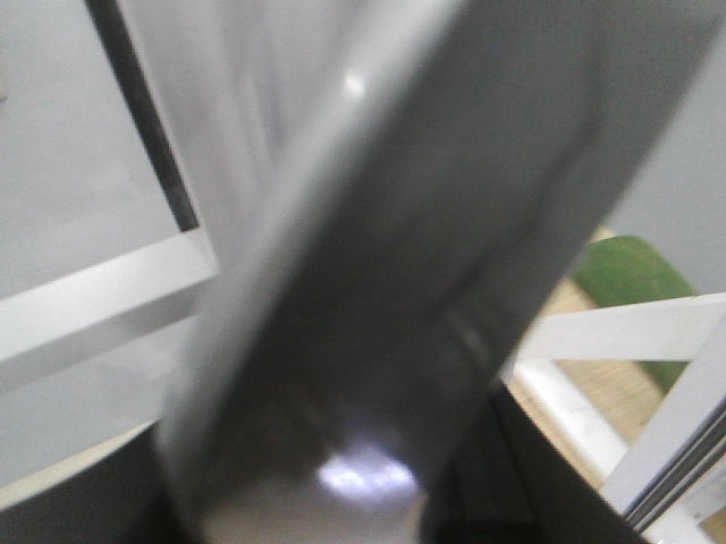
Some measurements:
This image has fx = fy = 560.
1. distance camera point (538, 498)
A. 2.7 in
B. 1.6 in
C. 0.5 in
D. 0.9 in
A. 2.7 in
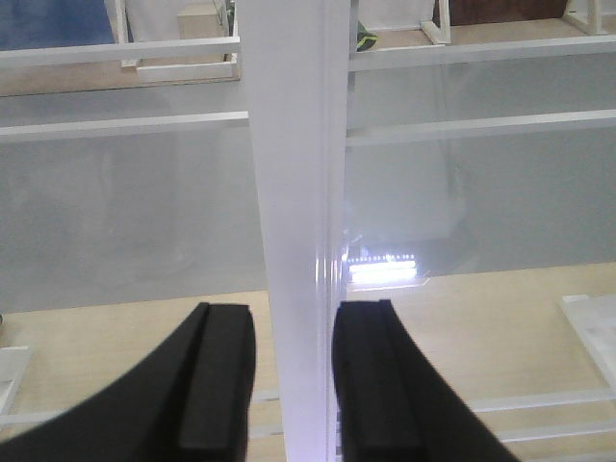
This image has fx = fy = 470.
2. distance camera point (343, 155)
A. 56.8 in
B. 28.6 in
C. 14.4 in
C. 14.4 in
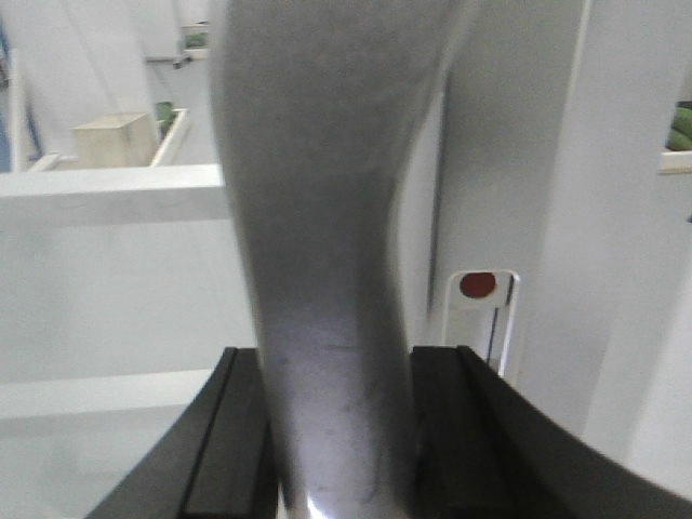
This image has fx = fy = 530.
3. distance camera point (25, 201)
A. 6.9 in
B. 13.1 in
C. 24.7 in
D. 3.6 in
A. 6.9 in
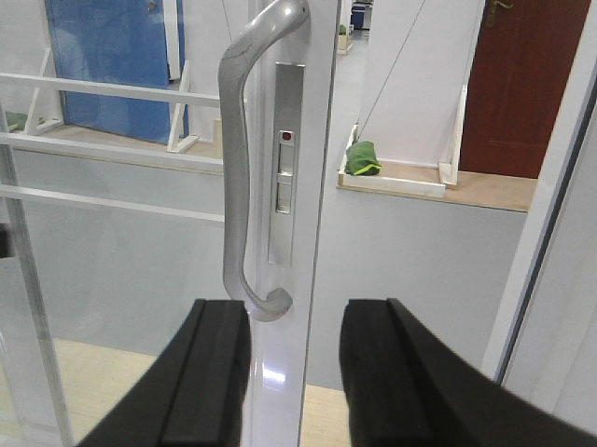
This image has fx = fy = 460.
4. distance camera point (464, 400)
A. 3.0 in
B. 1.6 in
A. 3.0 in
